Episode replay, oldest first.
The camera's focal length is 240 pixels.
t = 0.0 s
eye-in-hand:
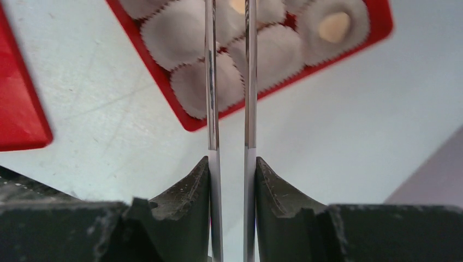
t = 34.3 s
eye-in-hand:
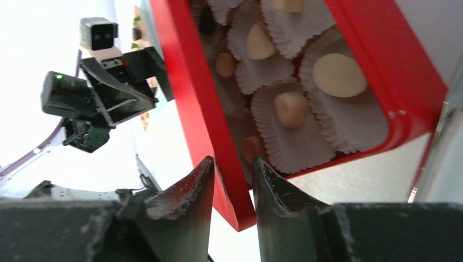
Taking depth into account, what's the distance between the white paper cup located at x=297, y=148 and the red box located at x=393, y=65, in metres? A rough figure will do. 0.11
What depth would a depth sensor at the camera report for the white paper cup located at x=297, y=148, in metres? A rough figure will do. 0.21
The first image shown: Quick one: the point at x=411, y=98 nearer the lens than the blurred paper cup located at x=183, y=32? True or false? false
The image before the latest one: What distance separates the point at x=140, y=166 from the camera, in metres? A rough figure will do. 0.36
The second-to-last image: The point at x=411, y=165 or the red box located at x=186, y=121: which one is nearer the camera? red box located at x=186, y=121
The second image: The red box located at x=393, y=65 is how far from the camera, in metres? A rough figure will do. 0.10
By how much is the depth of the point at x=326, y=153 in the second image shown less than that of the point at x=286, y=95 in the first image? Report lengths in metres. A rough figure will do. 0.14
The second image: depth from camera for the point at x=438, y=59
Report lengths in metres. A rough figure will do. 0.12
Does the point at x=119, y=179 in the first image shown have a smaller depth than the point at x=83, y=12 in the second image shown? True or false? true
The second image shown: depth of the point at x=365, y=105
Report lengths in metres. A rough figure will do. 0.15
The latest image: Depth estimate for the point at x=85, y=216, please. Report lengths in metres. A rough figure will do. 0.03
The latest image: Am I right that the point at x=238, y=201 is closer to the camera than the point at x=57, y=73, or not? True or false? true
